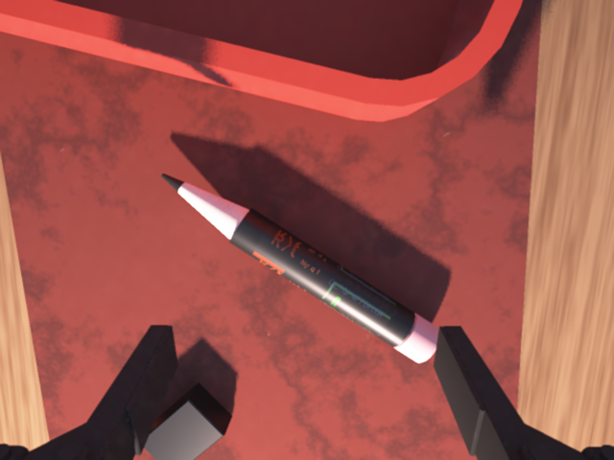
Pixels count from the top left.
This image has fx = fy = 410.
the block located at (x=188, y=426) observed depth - 186mm
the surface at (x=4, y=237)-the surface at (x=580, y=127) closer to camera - the surface at (x=580, y=127)
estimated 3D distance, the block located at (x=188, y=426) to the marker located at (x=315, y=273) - 94mm
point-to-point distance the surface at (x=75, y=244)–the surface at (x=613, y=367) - 251mm
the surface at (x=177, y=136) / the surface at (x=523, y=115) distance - 145mm
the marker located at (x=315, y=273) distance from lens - 166mm
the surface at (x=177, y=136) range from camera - 177mm
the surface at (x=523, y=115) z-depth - 166mm
